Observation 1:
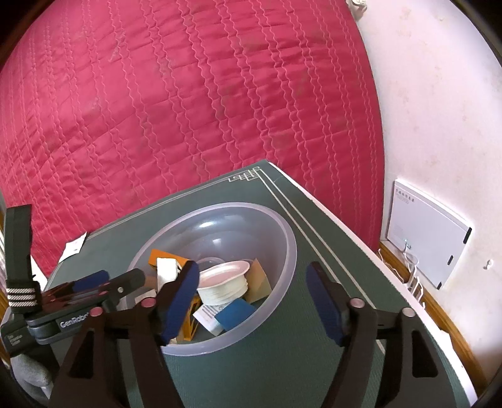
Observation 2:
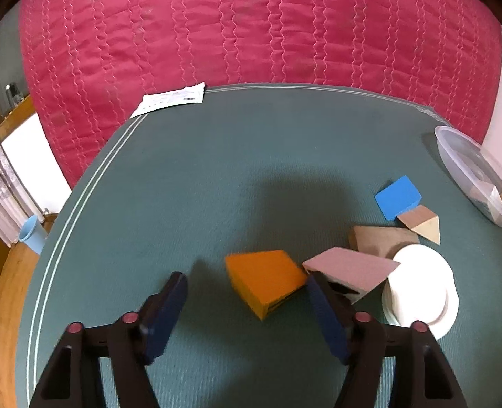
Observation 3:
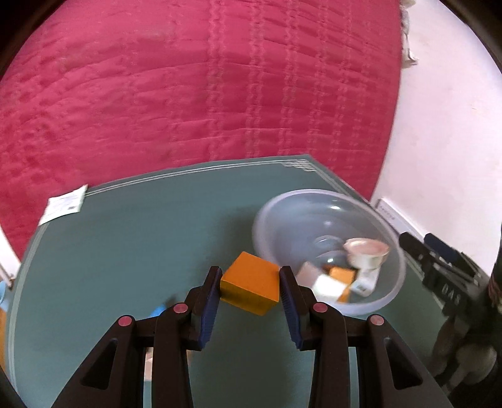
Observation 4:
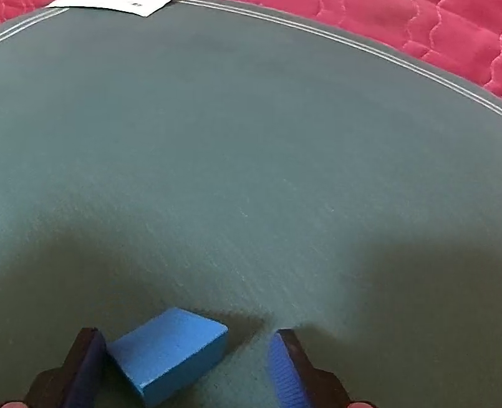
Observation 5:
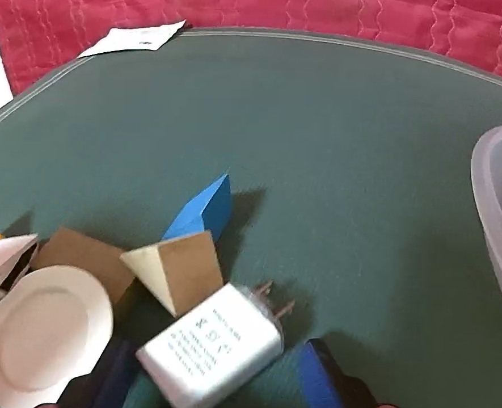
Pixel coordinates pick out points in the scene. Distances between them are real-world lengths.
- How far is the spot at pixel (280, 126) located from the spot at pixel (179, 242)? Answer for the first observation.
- 40.6 centimetres
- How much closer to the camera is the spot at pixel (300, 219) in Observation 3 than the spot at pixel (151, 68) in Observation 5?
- 5.6 centimetres
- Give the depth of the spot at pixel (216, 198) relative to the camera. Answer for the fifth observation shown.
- 15.3 centimetres
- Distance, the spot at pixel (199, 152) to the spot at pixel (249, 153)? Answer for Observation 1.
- 13.6 centimetres
